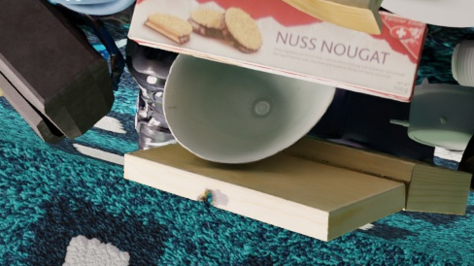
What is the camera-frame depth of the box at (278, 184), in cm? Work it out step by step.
Edges: (166, 145), (465, 213)
Real size across the view ≈ 30.4 cm
Size in pixels = √((465 - 166)² + (213 - 145)²) = 307 px
Focal length ≈ 890 px
Distance from the camera = focal length · real size / size in pixels = 890 · 30.4 / 307 = 88.1 cm
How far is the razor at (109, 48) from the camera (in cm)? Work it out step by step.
Edges: (84, 14), (116, 88)
Real size across the view ≈ 8.5 cm
Size in pixels = √((116 - 84)² + (88 - 14)²) = 81 px
Distance from the camera = focal length · real size / size in pixels = 890 · 8.5 / 81 = 93.4 cm
